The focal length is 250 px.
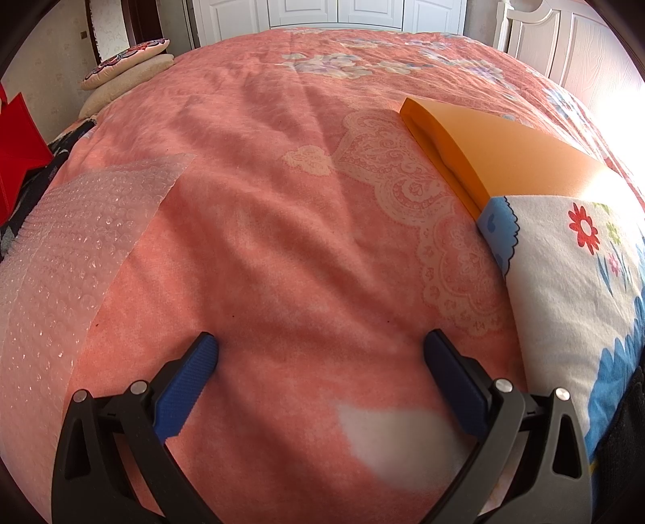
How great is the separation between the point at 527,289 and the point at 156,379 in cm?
14.7

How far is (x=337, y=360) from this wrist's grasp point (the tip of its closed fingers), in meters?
0.04

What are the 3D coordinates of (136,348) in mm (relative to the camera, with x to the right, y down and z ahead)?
(-75, 34, 76)

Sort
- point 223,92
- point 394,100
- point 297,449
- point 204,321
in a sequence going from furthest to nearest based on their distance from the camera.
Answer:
point 223,92 → point 394,100 → point 204,321 → point 297,449

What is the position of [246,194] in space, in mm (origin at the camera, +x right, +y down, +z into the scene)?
(-40, -38, 126)

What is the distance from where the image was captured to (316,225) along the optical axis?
0.379 feet

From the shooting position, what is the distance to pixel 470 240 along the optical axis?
105 millimetres

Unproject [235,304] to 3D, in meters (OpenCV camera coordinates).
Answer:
(-0.035, 0.016, 0.097)

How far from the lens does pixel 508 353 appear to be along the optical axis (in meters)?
0.08

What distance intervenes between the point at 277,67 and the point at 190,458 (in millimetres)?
487

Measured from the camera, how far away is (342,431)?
6.9 centimetres

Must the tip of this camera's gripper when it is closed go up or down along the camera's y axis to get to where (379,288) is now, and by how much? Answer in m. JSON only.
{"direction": "up", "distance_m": 0.025}

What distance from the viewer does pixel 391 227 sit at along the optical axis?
0.12 m

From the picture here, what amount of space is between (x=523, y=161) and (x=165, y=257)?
0.745ft

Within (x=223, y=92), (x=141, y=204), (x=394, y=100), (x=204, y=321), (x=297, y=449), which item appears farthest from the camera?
(x=223, y=92)

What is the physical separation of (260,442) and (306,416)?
0.063 ft

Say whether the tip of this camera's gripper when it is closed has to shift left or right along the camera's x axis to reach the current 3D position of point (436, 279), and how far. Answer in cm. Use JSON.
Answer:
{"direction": "right", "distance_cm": 5.0}

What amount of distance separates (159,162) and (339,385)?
19.9 centimetres

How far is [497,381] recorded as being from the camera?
2.36 inches

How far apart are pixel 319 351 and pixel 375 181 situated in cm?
9.5

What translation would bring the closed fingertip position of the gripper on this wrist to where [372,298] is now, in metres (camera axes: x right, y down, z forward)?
(0.021, -0.021, -0.033)

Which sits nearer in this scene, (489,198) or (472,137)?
(489,198)

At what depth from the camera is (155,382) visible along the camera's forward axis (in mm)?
61

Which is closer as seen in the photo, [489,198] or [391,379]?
[391,379]

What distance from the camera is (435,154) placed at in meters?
0.14

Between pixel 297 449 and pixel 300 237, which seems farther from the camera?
pixel 300 237

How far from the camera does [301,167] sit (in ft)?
0.46
